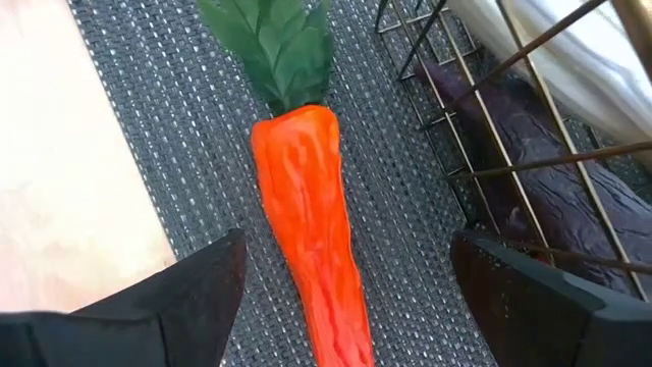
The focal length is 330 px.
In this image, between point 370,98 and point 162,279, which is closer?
point 162,279

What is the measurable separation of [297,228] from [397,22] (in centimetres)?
12.4

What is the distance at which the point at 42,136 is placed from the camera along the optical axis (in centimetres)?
13.9

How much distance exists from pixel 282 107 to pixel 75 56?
0.096 m

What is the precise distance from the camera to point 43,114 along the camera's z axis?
0.140 meters

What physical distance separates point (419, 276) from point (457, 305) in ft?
0.082

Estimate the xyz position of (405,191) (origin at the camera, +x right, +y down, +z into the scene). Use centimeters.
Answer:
(4.2, 0.3, 16.4)

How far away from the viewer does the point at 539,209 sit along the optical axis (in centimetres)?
13.0

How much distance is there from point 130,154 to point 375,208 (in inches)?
4.47

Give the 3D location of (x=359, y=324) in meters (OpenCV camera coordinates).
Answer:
(0.014, 0.054, 0.128)

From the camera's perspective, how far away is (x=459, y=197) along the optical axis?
0.547ft

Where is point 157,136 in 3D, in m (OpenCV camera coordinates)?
(-0.073, -0.022, 0.147)

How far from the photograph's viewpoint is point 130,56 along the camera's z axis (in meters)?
0.148

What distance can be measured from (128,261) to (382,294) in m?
0.114

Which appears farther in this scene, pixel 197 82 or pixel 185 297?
pixel 197 82

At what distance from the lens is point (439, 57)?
0.573 ft

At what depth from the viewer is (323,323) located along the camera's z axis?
0.409 feet

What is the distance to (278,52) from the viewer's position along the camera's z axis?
5.28 inches

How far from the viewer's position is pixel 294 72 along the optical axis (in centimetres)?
13.6

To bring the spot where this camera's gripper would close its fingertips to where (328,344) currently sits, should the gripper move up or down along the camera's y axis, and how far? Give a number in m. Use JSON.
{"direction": "down", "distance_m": 0.041}

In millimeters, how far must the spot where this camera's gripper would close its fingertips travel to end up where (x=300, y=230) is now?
24

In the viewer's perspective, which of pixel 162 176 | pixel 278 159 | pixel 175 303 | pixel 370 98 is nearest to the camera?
pixel 175 303

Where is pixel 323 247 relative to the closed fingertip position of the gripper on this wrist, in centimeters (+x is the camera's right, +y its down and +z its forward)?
(-1.0, 0.5, 1.6)

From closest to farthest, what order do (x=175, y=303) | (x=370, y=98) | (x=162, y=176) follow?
(x=175, y=303)
(x=162, y=176)
(x=370, y=98)

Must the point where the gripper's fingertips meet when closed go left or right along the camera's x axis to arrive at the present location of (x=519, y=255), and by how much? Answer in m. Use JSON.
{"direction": "right", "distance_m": 0.041}

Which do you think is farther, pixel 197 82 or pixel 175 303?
pixel 197 82

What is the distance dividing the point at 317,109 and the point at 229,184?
2.13 inches
